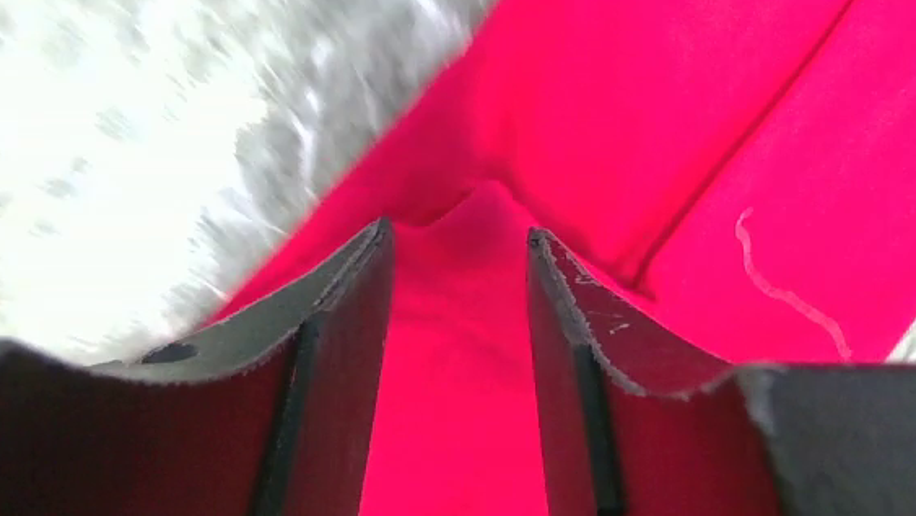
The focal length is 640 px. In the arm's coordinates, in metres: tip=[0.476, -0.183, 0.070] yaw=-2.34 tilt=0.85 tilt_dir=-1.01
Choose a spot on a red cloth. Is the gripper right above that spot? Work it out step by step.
Red cloth: at (755, 31)
Where the gripper would land: (424, 212)
Error right in the image ~ 0.116 m
Error up in the image ~ 0.061 m
Image right, in the arm's axes = (cos(yaw), sin(yaw)) = (cos(-2.34), sin(-2.34)) = (-0.696, -0.718)
Image up, in the arm's axes = (-sin(yaw), cos(yaw)) = (0.718, -0.696)
Move = error right * image right + error up * image up = 0.116 * (-0.696, -0.718) + 0.061 * (0.718, -0.696) = (-0.037, -0.126) m
New position = tip + move = (0.476, -0.183) + (-0.037, -0.126) = (0.439, -0.309) m
Distance to move = sqrt((-0.037)**2 + (-0.126)**2) = 0.131 m
Lined up (within 0.02 m)? 0.131 >= 0.02, so no
